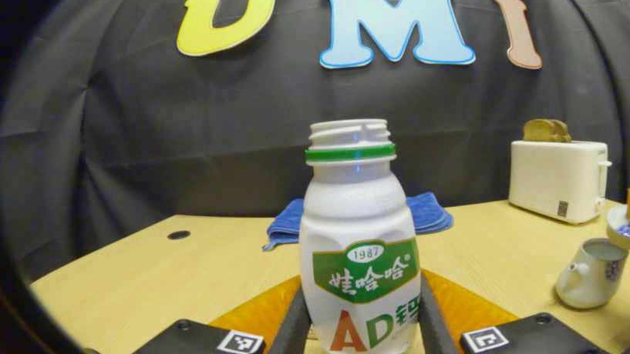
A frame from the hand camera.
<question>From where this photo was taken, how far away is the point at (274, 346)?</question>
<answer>Depth: 7.4 cm.</answer>
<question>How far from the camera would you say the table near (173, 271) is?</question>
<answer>Looks like 35.9 cm.</answer>
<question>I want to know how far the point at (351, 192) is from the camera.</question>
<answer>Close to 9.6 cm.</answer>
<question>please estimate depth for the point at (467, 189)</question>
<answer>I'd estimate 52.9 cm.</answer>
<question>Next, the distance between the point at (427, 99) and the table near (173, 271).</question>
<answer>~66.6 cm</answer>
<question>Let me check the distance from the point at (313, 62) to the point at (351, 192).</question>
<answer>About 52.7 cm.</answer>
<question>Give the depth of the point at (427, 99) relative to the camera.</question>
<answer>Looks like 50.1 cm.</answer>
